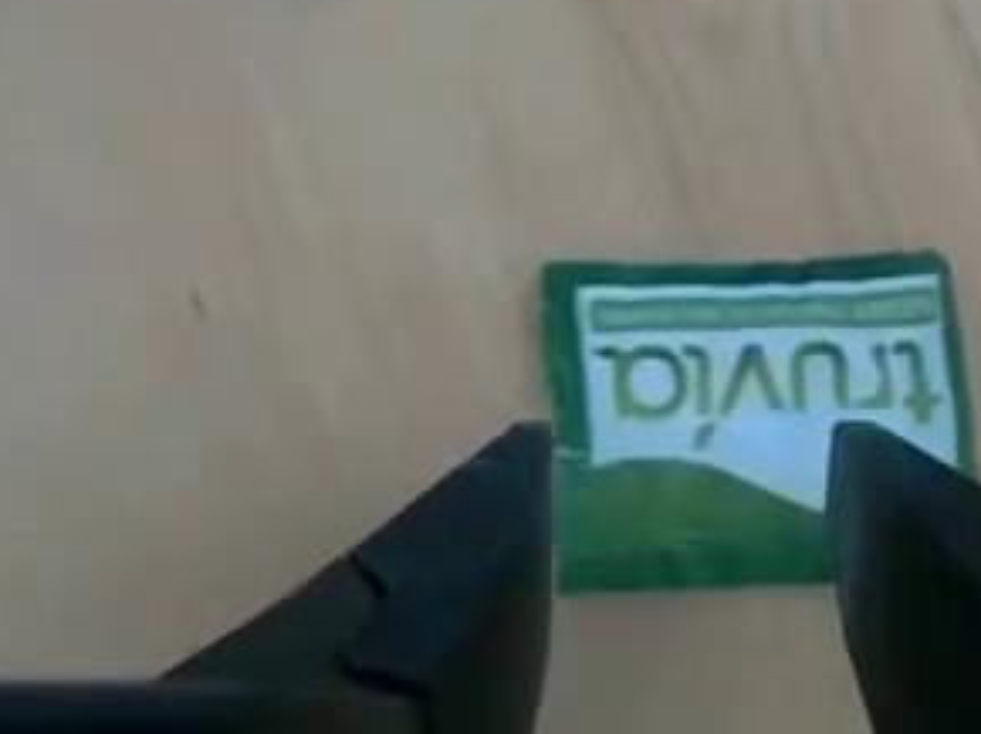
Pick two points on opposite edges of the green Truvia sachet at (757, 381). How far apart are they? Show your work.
Physical size ≈ 3.9 cm
Edge pixels: (754, 265), (764, 583)
Size in pixels = √((764 - 754)² + (583 - 265)²) = 318 px
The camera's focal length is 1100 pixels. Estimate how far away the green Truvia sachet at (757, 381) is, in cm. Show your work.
Depth = focal length · physical size / size in pixels = 1100 · 3.9 / 318 = 13.5 cm
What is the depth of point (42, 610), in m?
0.125
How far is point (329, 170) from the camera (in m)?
0.137
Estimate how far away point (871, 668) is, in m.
0.097
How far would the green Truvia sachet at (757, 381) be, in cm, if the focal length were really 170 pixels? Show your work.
Depth = focal length · physical size / size in pixels = 170 · 3.9 / 318 = 2.1 cm
